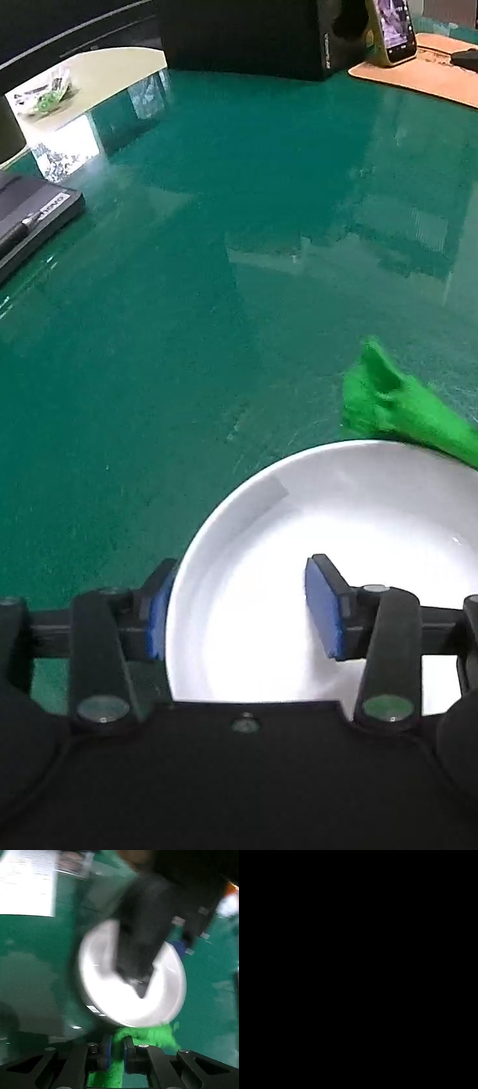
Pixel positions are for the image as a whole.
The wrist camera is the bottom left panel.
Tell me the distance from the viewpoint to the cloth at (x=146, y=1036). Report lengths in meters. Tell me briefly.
The depth of the cloth at (x=146, y=1036) is 0.153 m.

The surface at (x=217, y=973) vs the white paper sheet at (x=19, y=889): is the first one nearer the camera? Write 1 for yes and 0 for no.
0

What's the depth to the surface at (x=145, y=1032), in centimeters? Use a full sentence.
Looking through the camera, the surface at (x=145, y=1032) is about 15.5 cm away.

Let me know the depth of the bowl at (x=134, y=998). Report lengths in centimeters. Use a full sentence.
Relative to the camera, the bowl at (x=134, y=998) sits at a depth of 19.0 cm.

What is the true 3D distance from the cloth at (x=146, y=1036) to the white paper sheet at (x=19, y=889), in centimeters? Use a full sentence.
The white paper sheet at (x=19, y=889) lies at a distance from the cloth at (x=146, y=1036) of about 23.2 cm.

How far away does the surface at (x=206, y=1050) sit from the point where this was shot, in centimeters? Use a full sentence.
Looking through the camera, the surface at (x=206, y=1050) is about 25.3 cm away.

